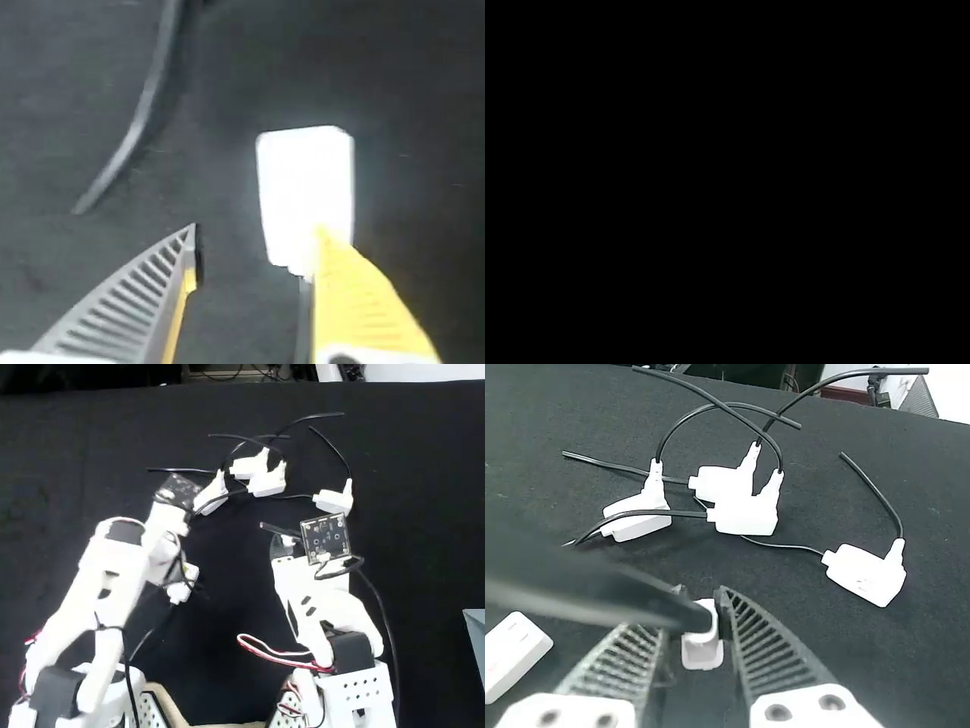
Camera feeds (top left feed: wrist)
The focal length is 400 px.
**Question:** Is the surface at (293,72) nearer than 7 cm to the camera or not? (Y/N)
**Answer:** N

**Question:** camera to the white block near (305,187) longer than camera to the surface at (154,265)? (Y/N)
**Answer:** Y

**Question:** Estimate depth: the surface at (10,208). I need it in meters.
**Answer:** 0.167 m

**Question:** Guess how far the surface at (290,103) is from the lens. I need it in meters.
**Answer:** 0.154 m

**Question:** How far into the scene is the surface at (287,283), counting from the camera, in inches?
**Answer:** 6.8 in

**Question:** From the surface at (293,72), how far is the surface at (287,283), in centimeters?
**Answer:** 8.6 cm

